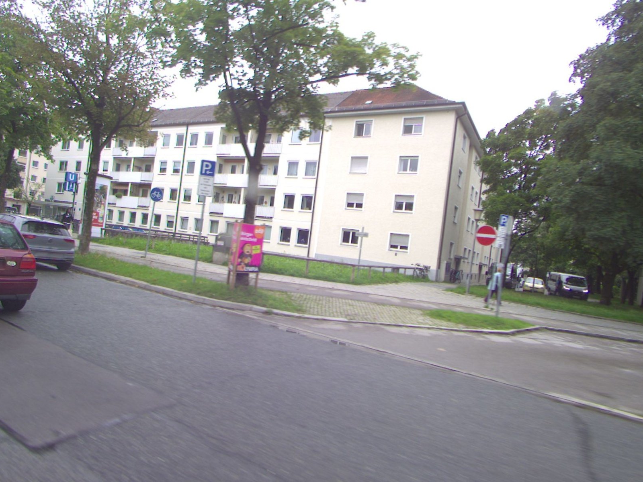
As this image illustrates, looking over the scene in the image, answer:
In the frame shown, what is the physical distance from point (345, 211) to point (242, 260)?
2360 centimetres

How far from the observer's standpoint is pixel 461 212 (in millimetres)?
34752

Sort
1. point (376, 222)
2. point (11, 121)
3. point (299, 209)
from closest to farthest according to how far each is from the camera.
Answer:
point (11, 121)
point (376, 222)
point (299, 209)

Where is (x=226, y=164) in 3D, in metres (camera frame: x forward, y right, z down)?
(41.74, -10.04, -7.74)

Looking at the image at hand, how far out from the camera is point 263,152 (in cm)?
1065

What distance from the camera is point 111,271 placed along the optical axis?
470 inches

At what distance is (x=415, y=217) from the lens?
30.2 metres

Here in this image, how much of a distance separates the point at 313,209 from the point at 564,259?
2055 cm

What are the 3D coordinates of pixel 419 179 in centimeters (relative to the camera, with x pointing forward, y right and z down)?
(3033, 746, -448)

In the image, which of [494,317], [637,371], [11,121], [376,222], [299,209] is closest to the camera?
[637,371]

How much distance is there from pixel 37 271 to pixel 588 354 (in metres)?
11.1

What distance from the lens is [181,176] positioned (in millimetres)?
42953

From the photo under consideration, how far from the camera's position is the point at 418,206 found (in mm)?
30180

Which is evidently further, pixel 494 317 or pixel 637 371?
pixel 494 317

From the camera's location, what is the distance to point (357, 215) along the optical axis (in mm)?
32622

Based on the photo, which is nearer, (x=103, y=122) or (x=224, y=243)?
(x=103, y=122)

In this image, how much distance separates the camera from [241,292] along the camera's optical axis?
9.94 m

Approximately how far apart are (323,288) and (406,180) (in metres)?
18.9

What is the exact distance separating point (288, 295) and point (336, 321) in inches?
116

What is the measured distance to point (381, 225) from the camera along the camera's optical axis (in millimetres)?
31517

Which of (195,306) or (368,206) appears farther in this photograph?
(368,206)

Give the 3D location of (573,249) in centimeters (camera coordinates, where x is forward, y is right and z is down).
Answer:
(2709, 1701, 54)

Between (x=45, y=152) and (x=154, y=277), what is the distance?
1179cm
